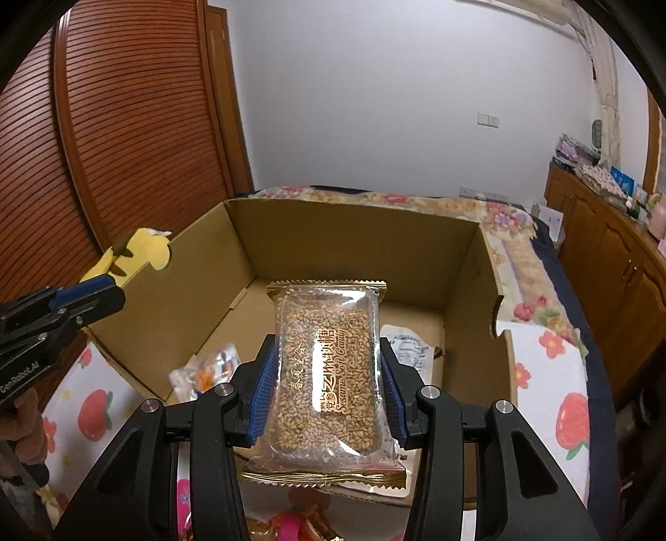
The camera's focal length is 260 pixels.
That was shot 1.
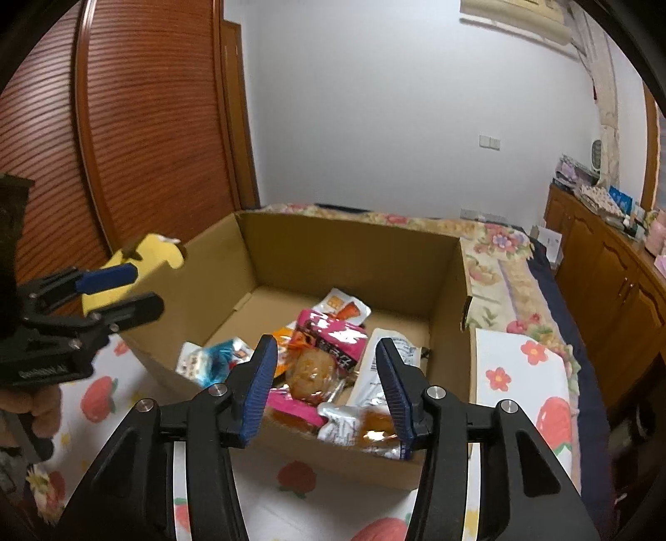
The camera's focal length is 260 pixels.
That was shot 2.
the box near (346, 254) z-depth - 317 millimetres
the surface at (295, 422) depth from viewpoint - 191 millimetres
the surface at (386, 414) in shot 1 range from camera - 83 millimetres
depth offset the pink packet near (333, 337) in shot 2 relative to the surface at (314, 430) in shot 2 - 58 millimetres
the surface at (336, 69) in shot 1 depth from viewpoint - 1411 millimetres
